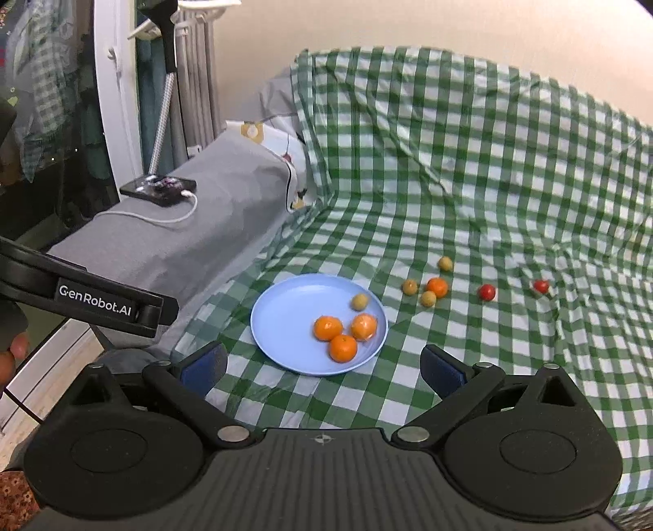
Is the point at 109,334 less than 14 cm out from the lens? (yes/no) no
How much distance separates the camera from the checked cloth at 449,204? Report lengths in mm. Looks like 668 mm.
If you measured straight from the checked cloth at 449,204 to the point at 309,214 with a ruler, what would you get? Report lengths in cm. Best guess: 33 cm.
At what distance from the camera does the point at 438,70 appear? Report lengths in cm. 59 cm, roughly.
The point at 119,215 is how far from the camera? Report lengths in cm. It's 39 cm away.
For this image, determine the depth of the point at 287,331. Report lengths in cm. Roughly 44 cm.
